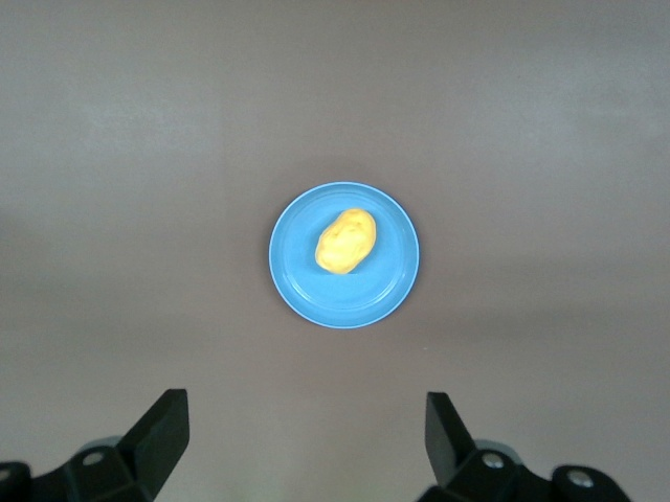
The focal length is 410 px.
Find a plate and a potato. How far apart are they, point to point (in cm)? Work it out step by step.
Plate: at (298, 289), depth ≈ 56.7 cm
Potato: at (345, 240), depth ≈ 51.0 cm
Offset in the image plane ≈ 9.3 cm
Depth offset = 56.7 - 51.0 = 5.7 cm
Total distance = √(offset in the image plane² + depth offset²) = √(9.3² + 5.7²) = 10.9 cm
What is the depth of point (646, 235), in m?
0.559
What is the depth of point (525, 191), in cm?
54.8
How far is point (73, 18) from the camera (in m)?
0.511
